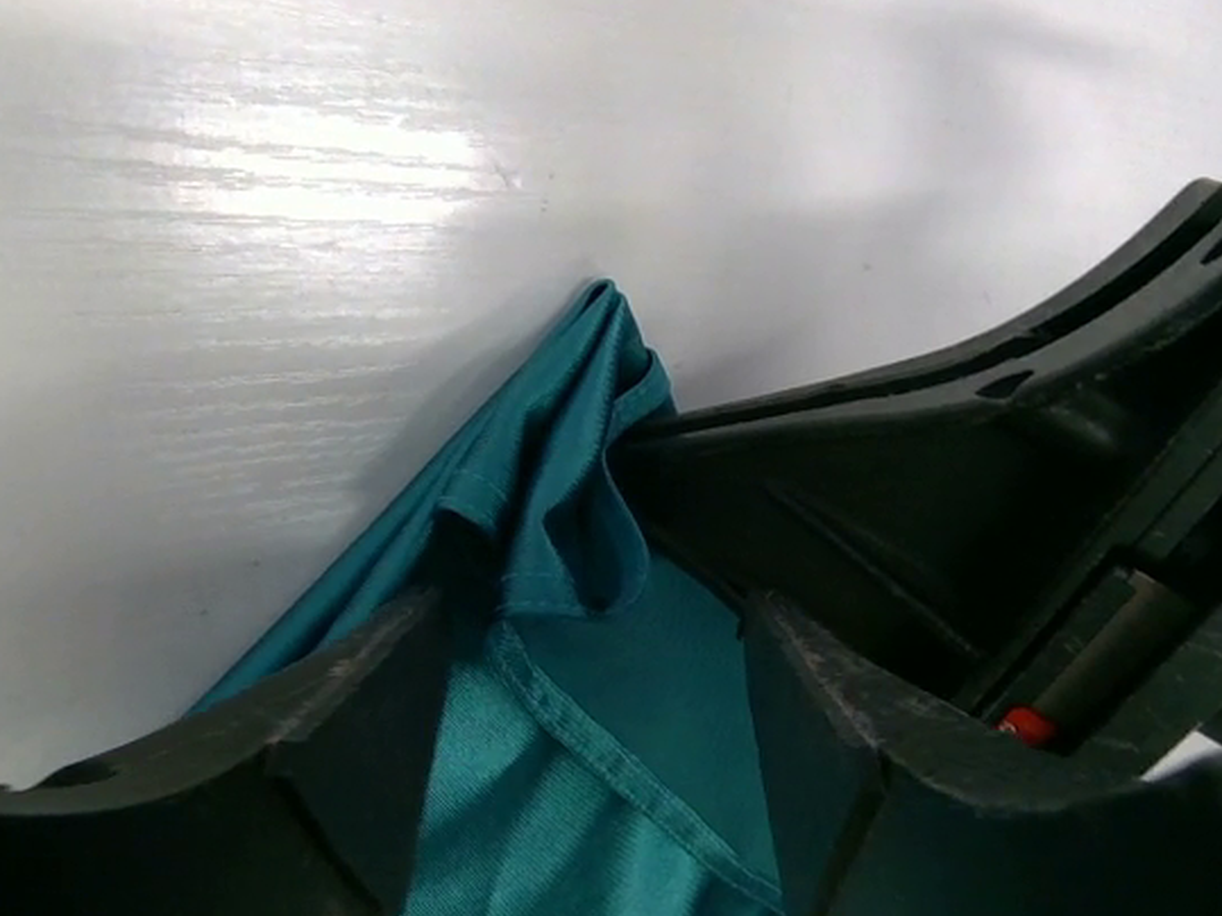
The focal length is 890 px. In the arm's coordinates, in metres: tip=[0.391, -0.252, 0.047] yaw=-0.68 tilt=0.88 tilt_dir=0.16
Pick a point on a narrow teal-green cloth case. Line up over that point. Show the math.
Narrow teal-green cloth case: pixel (595, 896)
Where the gripper would land: (552, 582)
Gap right in the picture ≈ 0.022 m
Gap up in the picture ≈ -0.093 m
Picture right, in the arm's axes = (cos(yaw), sin(yaw)) = (cos(-0.68), sin(-0.68)) = (0.778, -0.629)
Picture up, in the arm's axes = (-sin(yaw), cos(yaw)) = (0.629, 0.778)
Move = gap right × picture right + gap up × picture up = 0.022 × (0.778, -0.629) + (-0.093) × (0.629, 0.778) = (-0.041, -0.086) m
New position = tip + move = (0.391, -0.252) + (-0.041, -0.086) = (0.350, -0.338) m
Length of the move = √((-0.041)² + (-0.086)²) = 0.095 m
Lined up before the move (within 0.02 m)? 0.095 ≥ 0.02, so no
